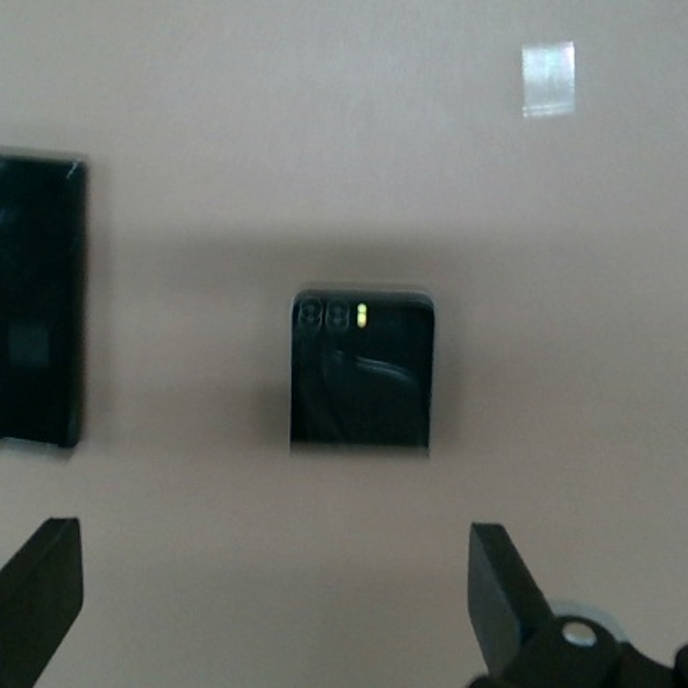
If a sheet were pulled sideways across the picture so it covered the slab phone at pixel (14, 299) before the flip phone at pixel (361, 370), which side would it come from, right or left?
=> left
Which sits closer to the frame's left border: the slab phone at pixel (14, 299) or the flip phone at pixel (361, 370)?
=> the slab phone
